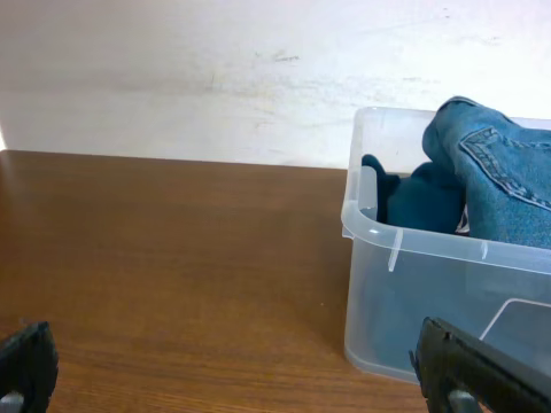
Input: left or right for the container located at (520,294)
Output: right
Input: left or right for the jeans located at (530,171)
Output: right
Input: fingertips to the jeans located at (530,171), forward component along the approach axis only? Report lengths in centimeters. Roughly is fine.
Output: roughly 19 centimeters
